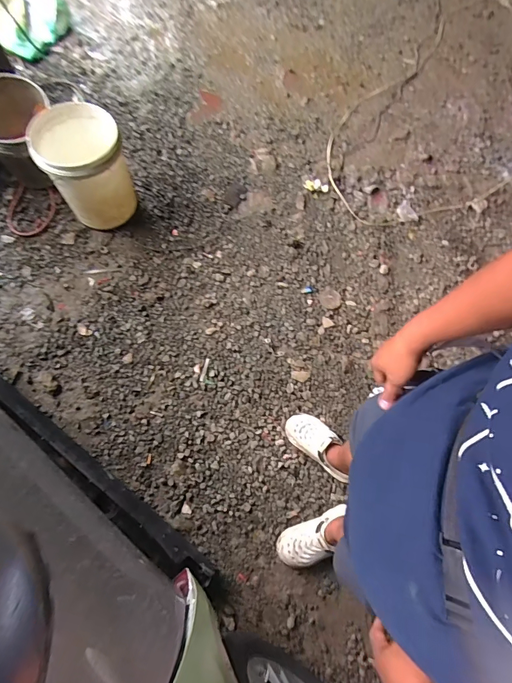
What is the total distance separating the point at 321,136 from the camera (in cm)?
175.8

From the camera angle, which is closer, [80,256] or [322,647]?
[322,647]

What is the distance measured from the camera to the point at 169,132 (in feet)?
5.736

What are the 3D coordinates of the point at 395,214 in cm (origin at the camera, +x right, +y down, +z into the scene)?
(61.1, -55.6, 164.7)

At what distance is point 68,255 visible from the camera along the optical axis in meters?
1.558

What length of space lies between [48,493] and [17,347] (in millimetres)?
706

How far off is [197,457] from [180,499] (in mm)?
149

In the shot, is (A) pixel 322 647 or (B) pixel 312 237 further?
(B) pixel 312 237

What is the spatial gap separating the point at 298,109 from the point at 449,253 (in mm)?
994

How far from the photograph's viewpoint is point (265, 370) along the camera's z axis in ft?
4.722

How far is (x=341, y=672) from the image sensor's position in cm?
115.1

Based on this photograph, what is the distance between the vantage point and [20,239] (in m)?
1.578

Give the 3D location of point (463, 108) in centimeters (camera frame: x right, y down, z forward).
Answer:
(102.6, -115.2, 185.7)

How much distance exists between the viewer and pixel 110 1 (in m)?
2.007

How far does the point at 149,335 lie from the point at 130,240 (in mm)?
424

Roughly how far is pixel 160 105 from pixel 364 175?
3.336ft

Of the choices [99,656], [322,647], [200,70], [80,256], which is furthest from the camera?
[200,70]

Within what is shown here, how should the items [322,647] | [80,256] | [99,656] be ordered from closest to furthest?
1. [99,656]
2. [322,647]
3. [80,256]

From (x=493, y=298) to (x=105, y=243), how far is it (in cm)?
148.7

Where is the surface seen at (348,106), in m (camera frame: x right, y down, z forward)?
(0.456, -1.153, 1.844)

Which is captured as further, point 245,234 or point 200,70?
point 200,70

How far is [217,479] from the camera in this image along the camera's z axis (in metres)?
1.318

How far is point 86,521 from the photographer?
3.164 ft
